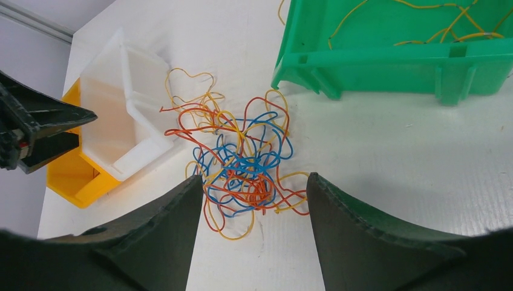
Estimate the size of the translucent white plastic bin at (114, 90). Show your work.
Real size ~ 17.7 cm
Opposite edges: (89, 156), (165, 62)
Size in the image = sqrt((165 - 89)**2 + (156 - 62)**2) = 121 px
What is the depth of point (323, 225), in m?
0.113
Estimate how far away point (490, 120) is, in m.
0.184
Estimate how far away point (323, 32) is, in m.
0.267
